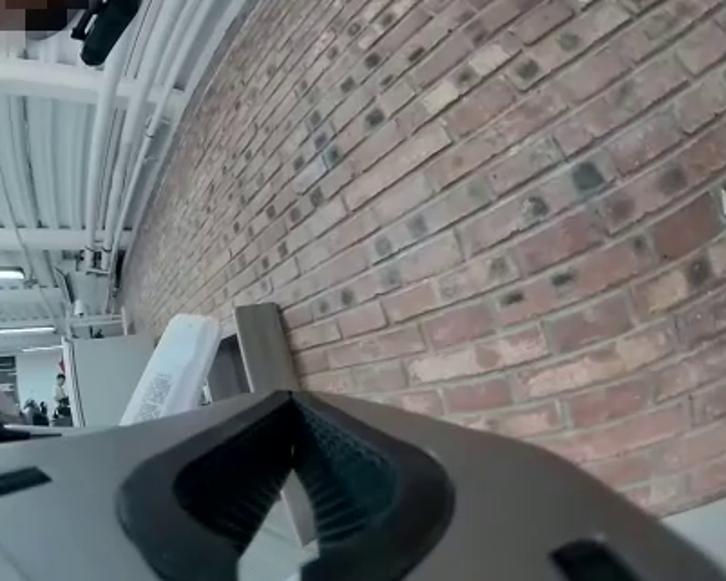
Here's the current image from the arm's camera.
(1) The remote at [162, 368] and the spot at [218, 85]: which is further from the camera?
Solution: spot at [218, 85]
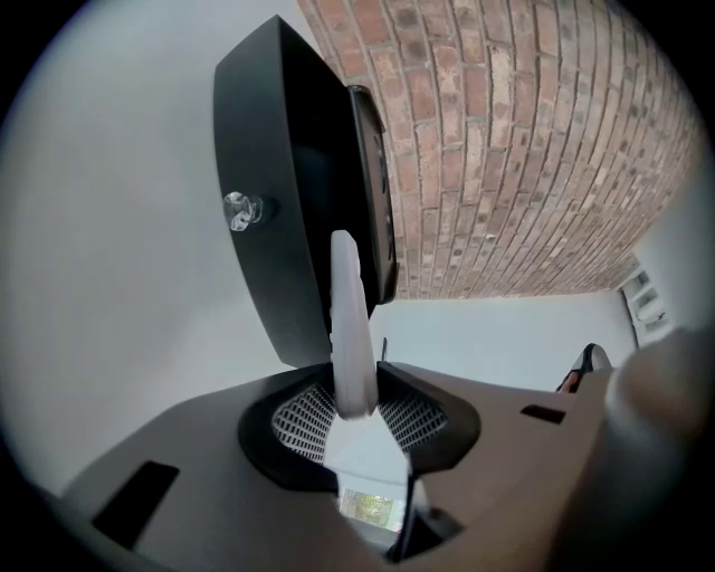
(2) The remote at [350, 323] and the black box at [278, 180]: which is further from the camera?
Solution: remote
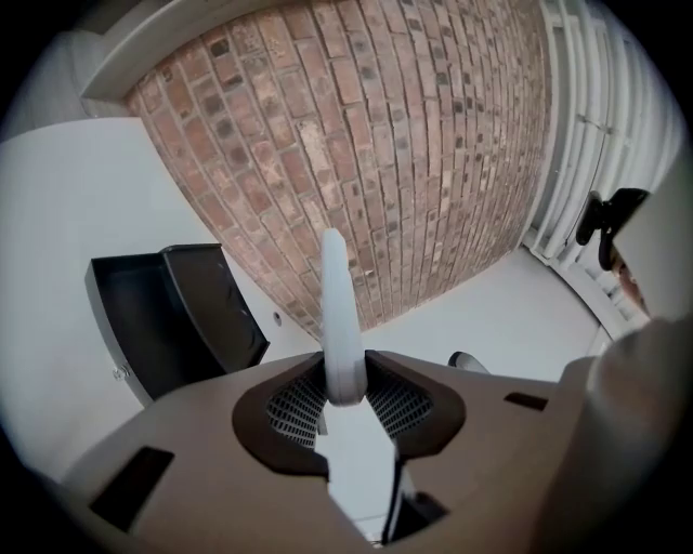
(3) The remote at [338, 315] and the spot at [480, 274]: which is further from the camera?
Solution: spot at [480, 274]
